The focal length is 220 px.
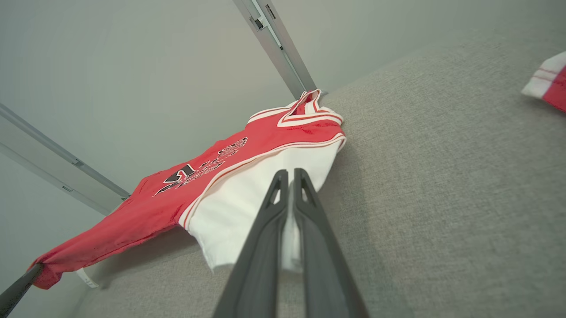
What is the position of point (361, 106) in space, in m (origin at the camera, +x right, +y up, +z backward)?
(0.089, 0.058, -0.239)

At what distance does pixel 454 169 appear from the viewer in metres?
0.14

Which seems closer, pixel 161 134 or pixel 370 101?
pixel 370 101

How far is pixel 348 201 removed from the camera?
16.2 cm

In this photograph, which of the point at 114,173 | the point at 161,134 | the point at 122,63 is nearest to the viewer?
the point at 122,63

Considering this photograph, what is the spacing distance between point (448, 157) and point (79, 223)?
1136 mm

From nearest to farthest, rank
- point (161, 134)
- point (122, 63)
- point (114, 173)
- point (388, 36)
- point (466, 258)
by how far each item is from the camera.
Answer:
point (466, 258), point (388, 36), point (122, 63), point (161, 134), point (114, 173)

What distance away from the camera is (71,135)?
78.8 centimetres

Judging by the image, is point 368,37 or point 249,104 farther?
point 249,104

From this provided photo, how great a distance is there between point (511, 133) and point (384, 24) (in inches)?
17.23

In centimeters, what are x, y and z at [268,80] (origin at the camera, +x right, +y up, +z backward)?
(-3.4, 20.9, -57.7)

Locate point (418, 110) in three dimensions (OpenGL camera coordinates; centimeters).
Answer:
(12.1, 4.3, -18.8)

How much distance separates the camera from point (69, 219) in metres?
0.79

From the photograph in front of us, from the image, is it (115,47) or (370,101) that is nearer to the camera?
(370,101)

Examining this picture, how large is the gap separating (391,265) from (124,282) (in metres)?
0.31

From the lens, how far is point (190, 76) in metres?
0.59

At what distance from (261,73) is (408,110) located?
1.462 feet

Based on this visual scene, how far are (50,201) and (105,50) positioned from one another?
63.6cm

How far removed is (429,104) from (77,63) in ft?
2.79

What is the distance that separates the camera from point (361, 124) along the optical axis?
0.711ft

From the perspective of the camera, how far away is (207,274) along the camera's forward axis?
19.8 cm

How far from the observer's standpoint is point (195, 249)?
233mm

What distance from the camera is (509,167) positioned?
120mm
